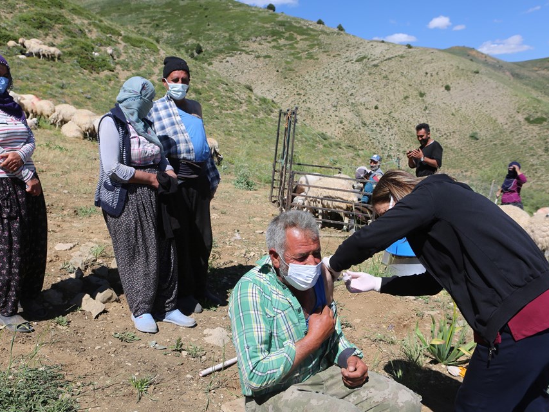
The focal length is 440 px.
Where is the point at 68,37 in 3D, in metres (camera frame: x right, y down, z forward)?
(-11.09, -9.06, 23.52)

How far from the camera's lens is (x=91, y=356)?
2831 mm

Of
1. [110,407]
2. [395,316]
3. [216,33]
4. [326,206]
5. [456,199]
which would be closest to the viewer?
[456,199]

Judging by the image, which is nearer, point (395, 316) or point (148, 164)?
point (148, 164)

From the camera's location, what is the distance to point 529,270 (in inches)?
69.5

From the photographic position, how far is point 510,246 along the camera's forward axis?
1.76 meters

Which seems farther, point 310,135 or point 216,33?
point 216,33

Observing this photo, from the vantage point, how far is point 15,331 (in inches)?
113

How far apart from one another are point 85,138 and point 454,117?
3459 cm

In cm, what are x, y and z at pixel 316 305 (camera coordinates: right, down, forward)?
(19, 46, 205)

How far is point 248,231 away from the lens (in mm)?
6150

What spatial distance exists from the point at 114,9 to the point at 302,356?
7215 cm

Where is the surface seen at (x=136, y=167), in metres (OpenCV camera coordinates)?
(-0.98, -0.27, 3.11)

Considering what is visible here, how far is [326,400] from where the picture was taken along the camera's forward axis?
1824 millimetres

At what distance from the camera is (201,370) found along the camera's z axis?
2884 millimetres

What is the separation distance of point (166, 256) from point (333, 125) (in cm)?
3201

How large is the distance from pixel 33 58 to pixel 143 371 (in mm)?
21759

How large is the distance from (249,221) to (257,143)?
12.4 meters

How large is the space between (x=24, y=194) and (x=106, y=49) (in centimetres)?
2362

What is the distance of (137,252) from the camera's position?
3149mm

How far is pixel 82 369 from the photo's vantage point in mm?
2676

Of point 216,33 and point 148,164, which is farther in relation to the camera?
point 216,33

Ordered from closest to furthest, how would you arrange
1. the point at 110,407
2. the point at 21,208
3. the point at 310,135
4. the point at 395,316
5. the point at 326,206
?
the point at 110,407 → the point at 21,208 → the point at 395,316 → the point at 326,206 → the point at 310,135
